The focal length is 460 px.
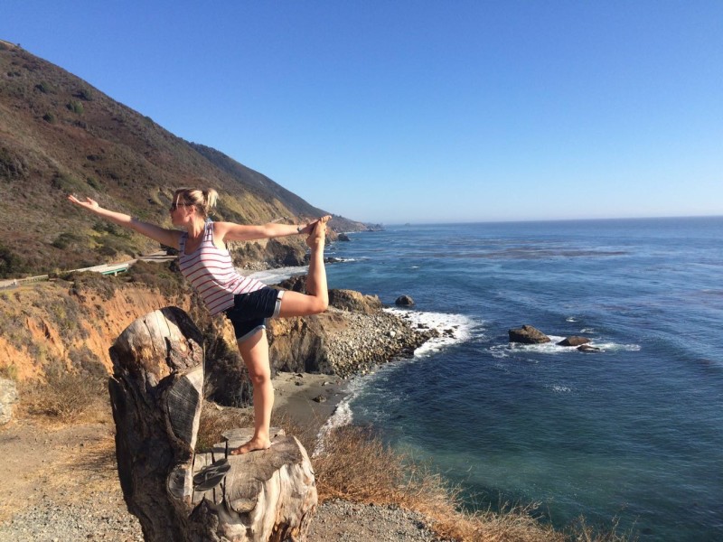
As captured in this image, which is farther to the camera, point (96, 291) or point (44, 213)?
point (44, 213)

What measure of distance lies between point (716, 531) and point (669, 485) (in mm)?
2194

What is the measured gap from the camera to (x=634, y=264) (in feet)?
235

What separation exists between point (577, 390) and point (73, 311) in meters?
22.8

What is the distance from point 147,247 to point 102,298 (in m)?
19.8

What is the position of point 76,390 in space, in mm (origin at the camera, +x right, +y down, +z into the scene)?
(-6498, 2729, 10406)

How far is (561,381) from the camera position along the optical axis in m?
24.2

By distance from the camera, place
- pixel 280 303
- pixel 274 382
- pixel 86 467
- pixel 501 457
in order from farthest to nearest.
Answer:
1. pixel 274 382
2. pixel 501 457
3. pixel 86 467
4. pixel 280 303

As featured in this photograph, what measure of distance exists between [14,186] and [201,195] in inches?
1602

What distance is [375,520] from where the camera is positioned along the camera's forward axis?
7719mm

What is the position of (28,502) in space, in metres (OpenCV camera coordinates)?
(-4.74, 3.30, 6.50)

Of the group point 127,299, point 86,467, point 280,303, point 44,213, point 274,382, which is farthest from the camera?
point 44,213

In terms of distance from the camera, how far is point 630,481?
50.2ft

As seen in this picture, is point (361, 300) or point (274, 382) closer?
point (274, 382)

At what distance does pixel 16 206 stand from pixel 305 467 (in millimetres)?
37432

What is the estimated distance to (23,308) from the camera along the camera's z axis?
15.3 meters

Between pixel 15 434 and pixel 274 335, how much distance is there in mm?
16674

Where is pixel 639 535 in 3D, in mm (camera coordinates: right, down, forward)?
(7731, 7354, 12703)

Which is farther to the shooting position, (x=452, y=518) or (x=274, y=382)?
(x=274, y=382)

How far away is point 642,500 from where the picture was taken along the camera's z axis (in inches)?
564

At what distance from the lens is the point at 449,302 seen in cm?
4500

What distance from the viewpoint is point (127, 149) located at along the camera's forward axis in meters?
62.7

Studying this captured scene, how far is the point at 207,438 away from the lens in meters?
8.31
